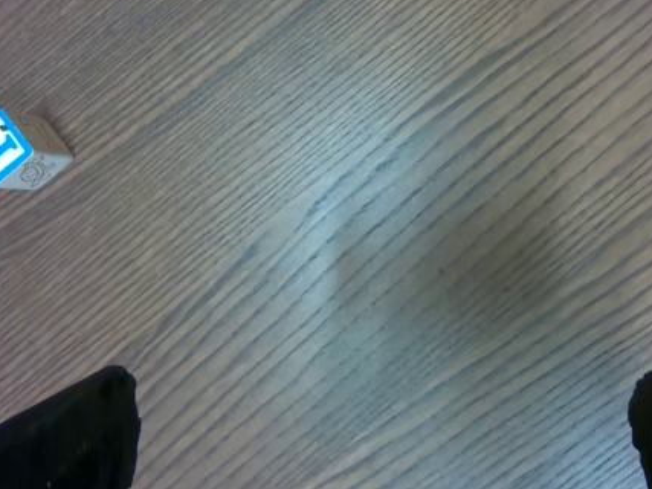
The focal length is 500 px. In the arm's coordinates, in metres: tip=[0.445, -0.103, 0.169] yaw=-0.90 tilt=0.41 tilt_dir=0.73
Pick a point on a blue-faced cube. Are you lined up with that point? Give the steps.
Blue-faced cube: at (14, 148)
Where the gripper would land: (405, 272)
Gap right in the image: about -0.198 m
Gap up in the image: about 0.064 m
Image right, in the arm's axes = (cos(yaw), sin(yaw)) = (cos(-0.90), sin(-0.90)) = (0.622, -0.783)
Image up, in the arm's axes = (-sin(yaw), cos(yaw)) = (0.783, 0.622)
Move = gap right * image right + gap up * image up = -0.198 * (0.622, -0.783) + 0.064 * (0.783, 0.622) = (-0.073, 0.195) m
Goal = tip + move = (0.445, -0.103) + (-0.073, 0.195) = (0.372, 0.092) m
Length of the move = sqrt((-0.073)^2 + 0.195^2) = 0.208 m
Lined up (within 0.02 m)? 0.208 >= 0.02, so no
